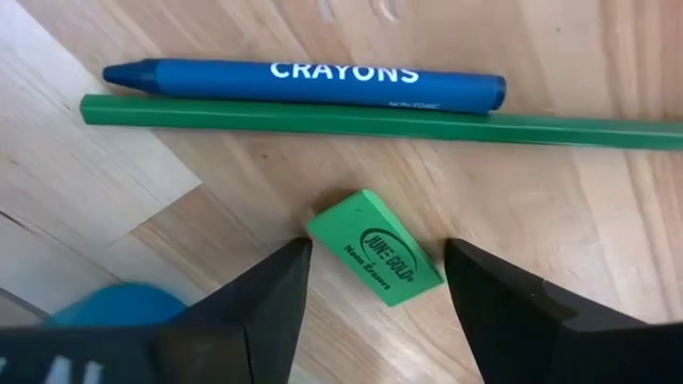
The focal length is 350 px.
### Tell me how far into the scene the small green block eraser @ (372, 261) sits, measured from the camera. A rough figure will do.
Approx. 4in

